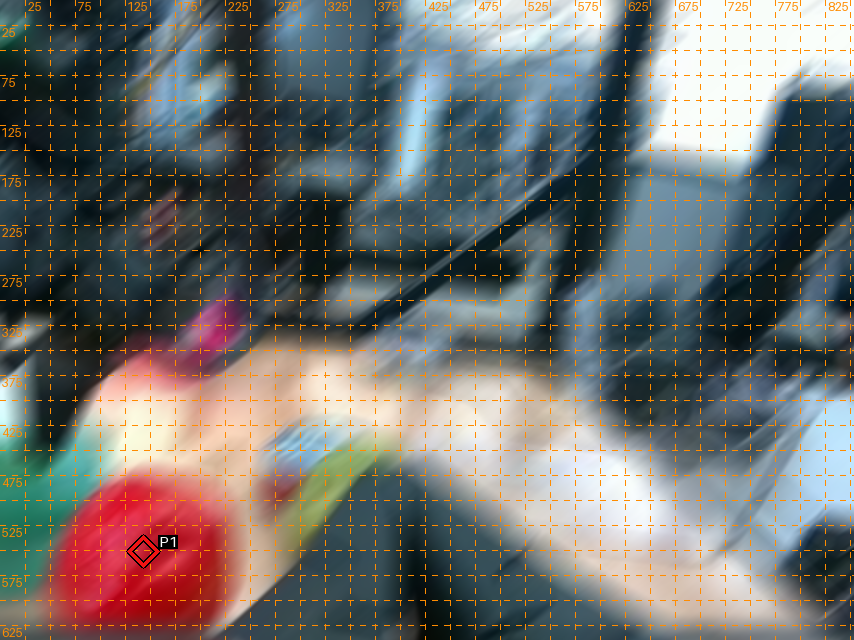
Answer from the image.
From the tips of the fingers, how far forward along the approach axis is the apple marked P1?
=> Roughly 12.8 centimeters ahead of the tips.
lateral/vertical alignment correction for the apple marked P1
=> 8.8 centimeters left and 10.3 centimeters down to line up with the apple marked P1.
